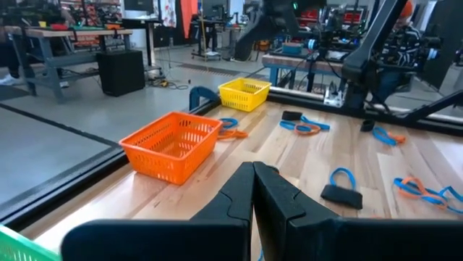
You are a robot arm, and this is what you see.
Q1. Using depth, how far is the green basket at (x=18, y=249) from the orange basket at (x=168, y=148)? Use a full sentence.
A1. distance from the green basket at (x=18, y=249) to the orange basket at (x=168, y=148) is roughly 10.6 in

Q2. Tell me: the orange basket at (x=168, y=148) or the green basket at (x=18, y=249), which is nearer the camera? Use a full sentence.
A2. The orange basket at (x=168, y=148) and the green basket at (x=18, y=249) differ in depth, and the closer of them is the green basket.

Q3. how wide would u say the orange basket at (x=168, y=148) is
Use a full sentence.
A3. The estimated width of the orange basket at (x=168, y=148) is 4.9 in.

